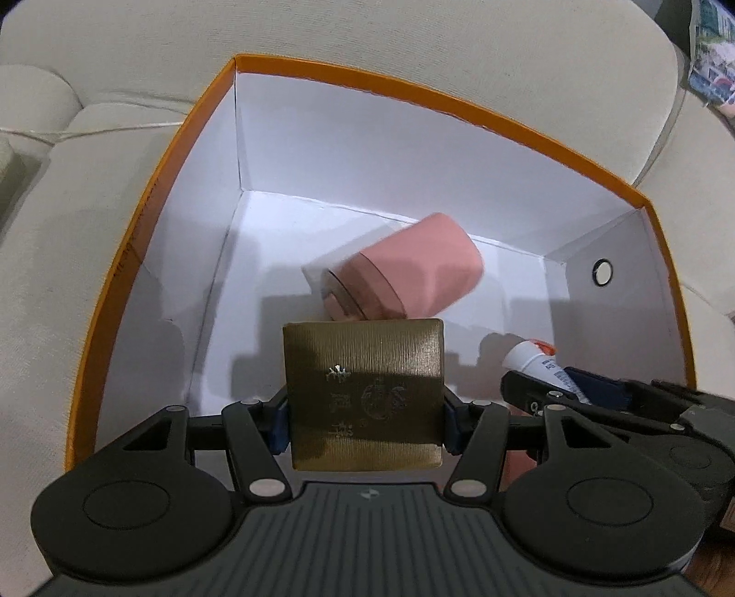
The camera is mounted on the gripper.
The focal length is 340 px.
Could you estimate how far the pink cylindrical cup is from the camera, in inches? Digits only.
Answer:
8.2
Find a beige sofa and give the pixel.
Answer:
[414, 55]
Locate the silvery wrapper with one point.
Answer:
Not in frame.
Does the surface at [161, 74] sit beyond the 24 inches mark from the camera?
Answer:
No.
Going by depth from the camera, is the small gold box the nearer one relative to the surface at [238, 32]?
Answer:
Yes.
